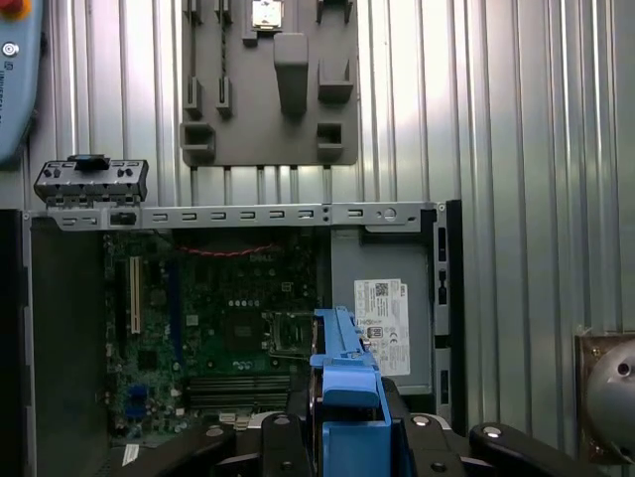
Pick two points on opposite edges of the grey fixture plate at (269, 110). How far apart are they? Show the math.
Actual size ≈ 19.7 cm
Edges: (183, 83), (356, 83)
Size in the image = 356 - 183 = 173 px
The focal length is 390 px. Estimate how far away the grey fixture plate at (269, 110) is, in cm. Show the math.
Depth = focal length × actual size / size in the image = 390 × 19.7 / 173 = 44.4 cm
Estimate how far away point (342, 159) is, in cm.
46.6
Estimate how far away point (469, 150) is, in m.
0.474
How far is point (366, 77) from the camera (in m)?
0.472
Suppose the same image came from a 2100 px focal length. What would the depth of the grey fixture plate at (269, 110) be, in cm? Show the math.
Depth = focal length × actual size / size in the image = 2100 × 19.7 / 173 = 239.1 cm
